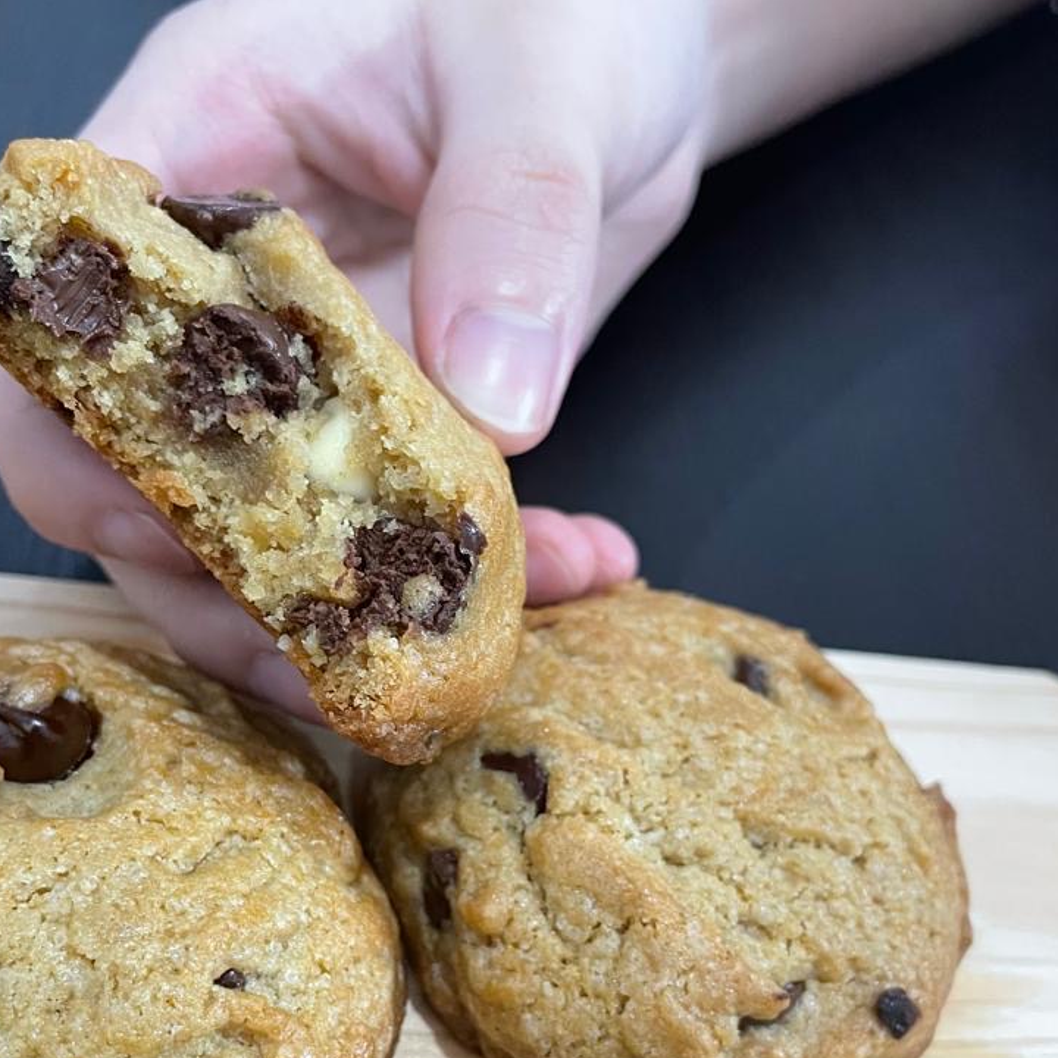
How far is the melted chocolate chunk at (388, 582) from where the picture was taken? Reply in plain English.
20.0 cm, roughly.
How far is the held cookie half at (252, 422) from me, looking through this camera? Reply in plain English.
Maybe 19.8 cm.
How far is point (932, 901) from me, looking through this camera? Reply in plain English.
Its depth is about 23.5 cm.
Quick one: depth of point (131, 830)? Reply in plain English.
Close to 20.9 cm.
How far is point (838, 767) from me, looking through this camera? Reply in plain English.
Estimated at 23.6 cm.
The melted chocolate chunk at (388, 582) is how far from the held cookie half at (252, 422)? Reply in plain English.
Roughly 2.2 cm in a straight line.
